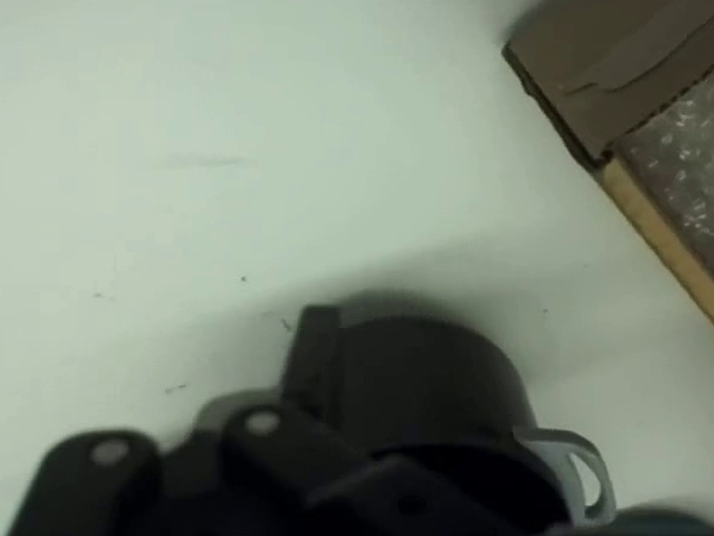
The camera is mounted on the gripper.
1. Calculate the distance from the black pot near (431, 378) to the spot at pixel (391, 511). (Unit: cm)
around 24.1 centimeters
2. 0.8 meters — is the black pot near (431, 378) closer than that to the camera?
yep
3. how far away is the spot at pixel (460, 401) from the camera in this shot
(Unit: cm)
around 32.2 centimeters
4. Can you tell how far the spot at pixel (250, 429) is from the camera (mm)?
around 116 millimeters
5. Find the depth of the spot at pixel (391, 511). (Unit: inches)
around 3.6 inches
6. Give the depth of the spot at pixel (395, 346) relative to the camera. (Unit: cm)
around 35.2 centimeters
